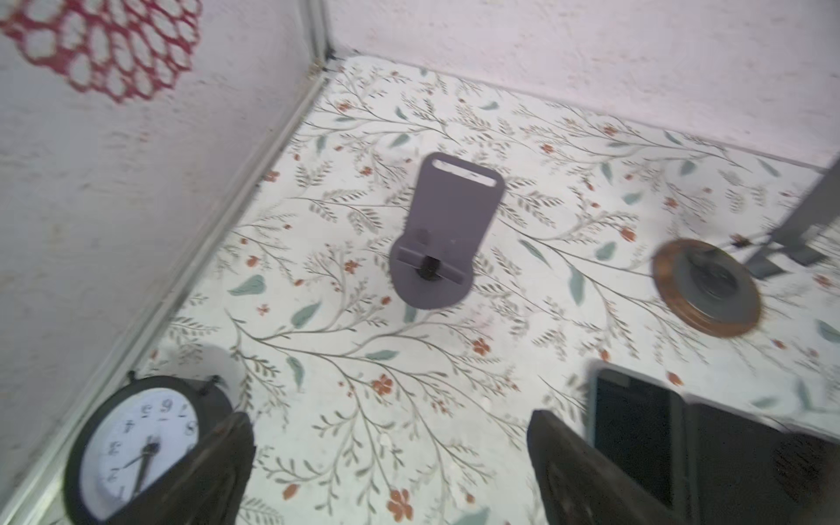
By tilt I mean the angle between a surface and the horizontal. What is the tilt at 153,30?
88°
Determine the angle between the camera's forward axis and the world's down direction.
27°
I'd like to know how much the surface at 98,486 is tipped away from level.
26°
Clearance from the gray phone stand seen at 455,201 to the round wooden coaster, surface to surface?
17.8 cm
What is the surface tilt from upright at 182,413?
75°
